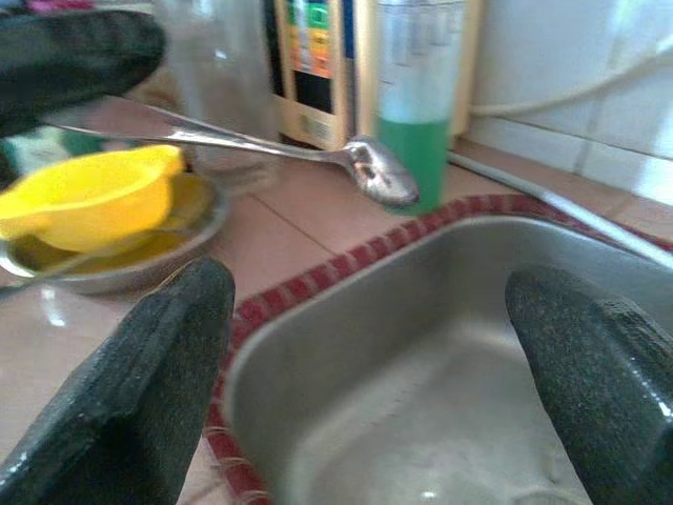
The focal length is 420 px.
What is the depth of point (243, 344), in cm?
26.2
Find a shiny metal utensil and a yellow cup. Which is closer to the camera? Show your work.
Shiny metal utensil: at (382, 178), depth: about 21.7 cm
Yellow cup: at (95, 205), depth: about 28.2 cm
Comparison: 21.7 < 28.2
Closer: shiny metal utensil
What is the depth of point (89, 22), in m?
0.156
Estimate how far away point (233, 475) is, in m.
0.188
